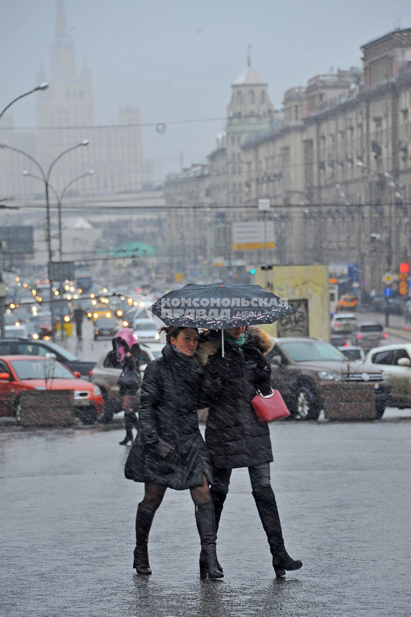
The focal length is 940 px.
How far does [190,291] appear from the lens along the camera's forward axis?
261 inches

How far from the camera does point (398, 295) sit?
7312 centimetres

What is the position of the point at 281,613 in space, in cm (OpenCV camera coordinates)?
(43, 175, 537)

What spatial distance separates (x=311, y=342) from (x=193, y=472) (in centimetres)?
1370

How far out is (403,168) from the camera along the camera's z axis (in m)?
73.0

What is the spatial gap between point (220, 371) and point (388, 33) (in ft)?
243

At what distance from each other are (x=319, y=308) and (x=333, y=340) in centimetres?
1662

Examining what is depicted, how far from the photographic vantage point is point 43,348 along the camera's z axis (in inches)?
953

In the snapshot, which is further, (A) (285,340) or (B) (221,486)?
(A) (285,340)

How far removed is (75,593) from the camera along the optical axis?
5.85 m

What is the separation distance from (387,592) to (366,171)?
251 ft

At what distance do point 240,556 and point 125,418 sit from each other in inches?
277

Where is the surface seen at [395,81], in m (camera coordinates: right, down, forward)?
(14.79, -17.66, 72.75)

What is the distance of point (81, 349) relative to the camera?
49812mm

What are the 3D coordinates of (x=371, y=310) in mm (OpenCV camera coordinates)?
(13470, 143, 76000)

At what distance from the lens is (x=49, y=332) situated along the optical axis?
54.2m

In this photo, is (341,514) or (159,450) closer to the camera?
(159,450)

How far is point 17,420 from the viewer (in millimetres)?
17562

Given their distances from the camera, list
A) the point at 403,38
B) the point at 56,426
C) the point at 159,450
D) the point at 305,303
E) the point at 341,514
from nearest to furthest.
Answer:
1. the point at 159,450
2. the point at 341,514
3. the point at 56,426
4. the point at 305,303
5. the point at 403,38

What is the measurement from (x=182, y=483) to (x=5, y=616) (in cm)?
135

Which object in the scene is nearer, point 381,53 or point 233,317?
point 233,317

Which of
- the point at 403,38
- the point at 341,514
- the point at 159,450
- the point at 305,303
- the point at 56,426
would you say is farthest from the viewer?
the point at 403,38

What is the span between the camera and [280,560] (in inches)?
242
